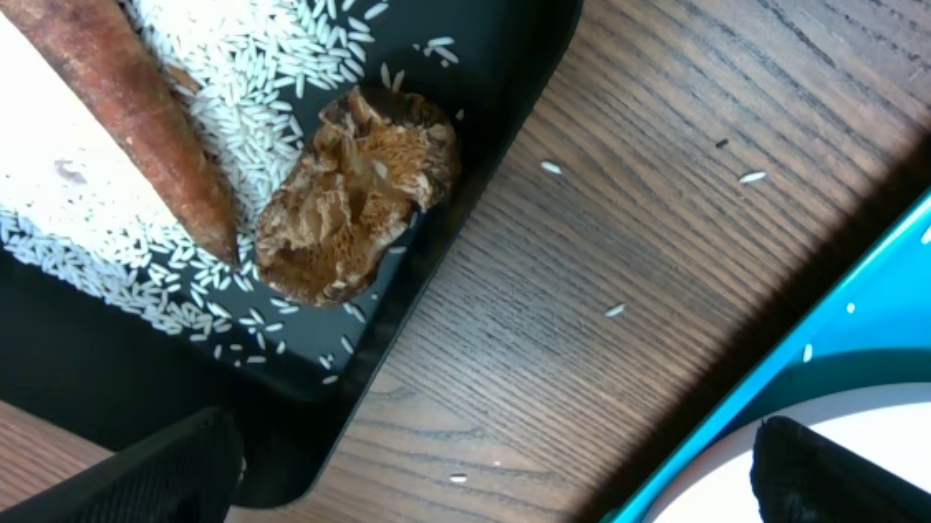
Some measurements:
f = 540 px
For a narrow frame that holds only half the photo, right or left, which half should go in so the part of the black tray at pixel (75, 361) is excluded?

right

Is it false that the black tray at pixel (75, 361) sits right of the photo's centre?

yes

